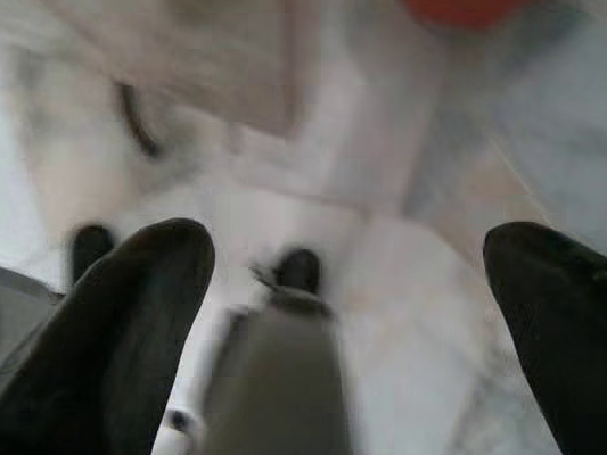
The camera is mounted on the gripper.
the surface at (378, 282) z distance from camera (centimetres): 63
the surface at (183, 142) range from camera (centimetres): 62
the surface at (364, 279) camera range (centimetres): 63
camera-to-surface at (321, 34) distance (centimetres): 60
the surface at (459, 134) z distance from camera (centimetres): 61
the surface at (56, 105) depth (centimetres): 62
